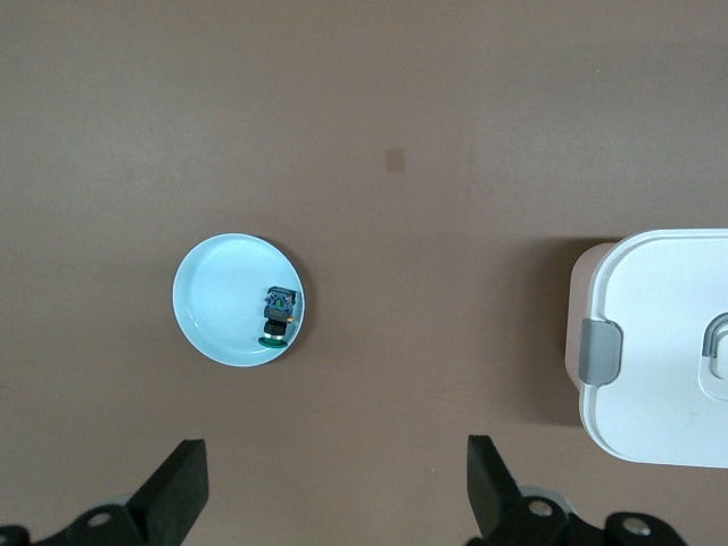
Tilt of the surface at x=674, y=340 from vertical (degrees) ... 89 deg
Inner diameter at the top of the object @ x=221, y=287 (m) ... 0.16 m
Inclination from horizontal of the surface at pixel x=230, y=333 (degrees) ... 1 deg
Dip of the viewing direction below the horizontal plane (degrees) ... 79 deg
